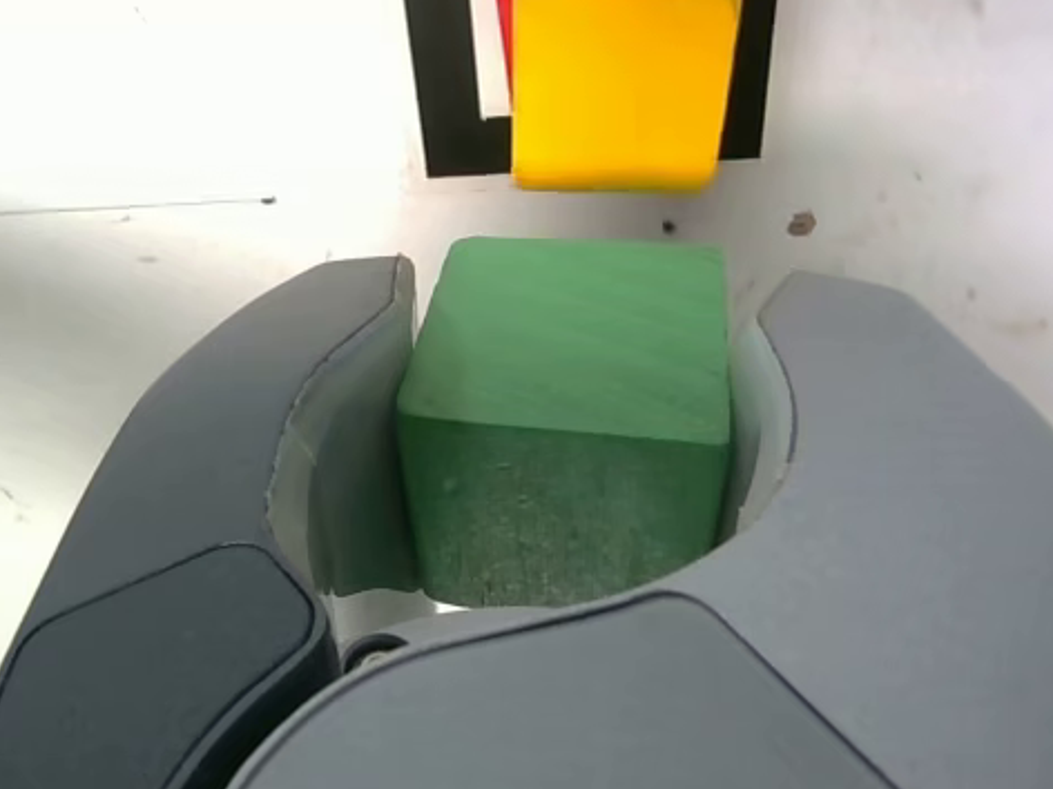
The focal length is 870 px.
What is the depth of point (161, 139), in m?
0.27
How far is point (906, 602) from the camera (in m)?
0.06
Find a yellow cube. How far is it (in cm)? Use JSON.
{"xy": [625, 23], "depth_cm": 15.4}
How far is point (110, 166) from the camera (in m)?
0.28
